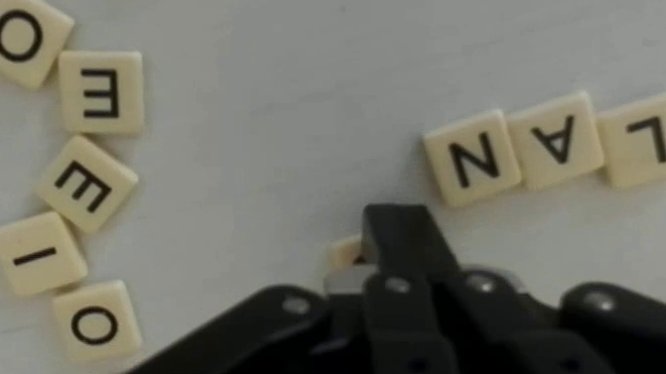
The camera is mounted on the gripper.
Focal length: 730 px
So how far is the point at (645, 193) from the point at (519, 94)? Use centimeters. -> Just about 4.0 cm.
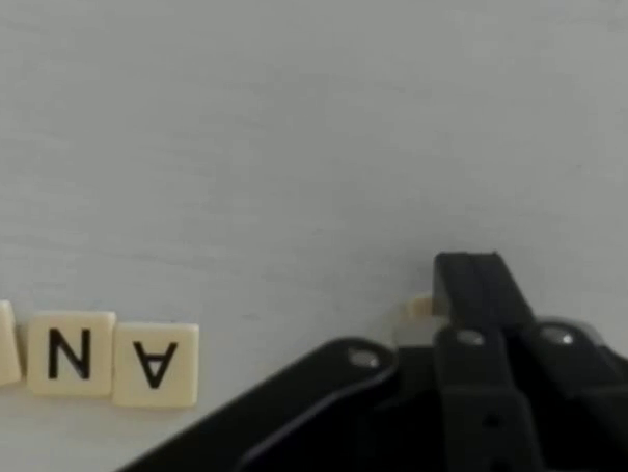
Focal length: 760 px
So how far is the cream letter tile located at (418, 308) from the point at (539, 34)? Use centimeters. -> Just about 7.1 cm.
